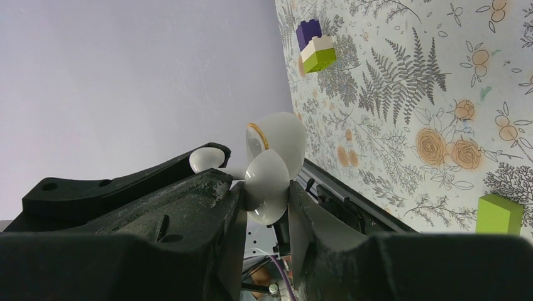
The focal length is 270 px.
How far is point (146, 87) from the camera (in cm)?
71.7
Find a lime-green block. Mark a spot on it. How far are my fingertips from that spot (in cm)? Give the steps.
Where the fingertips would meet: at (267, 187), depth ≈ 14.9 cm
Lime-green block: at (322, 58), depth ≈ 42.4 cm
Ahead = object depth - fingertip depth = 42.4 - 14.9 = 27.5 cm
Right of the fingertips ≈ 8.5 cm
Down from the fingertips ≈ -16.8 cm
Straight-line distance = √(ahead² + right² + down²) = √(27.5² + 8.5² + (-16.8)²) = 33.3 cm
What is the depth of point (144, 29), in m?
0.69
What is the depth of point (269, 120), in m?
0.15
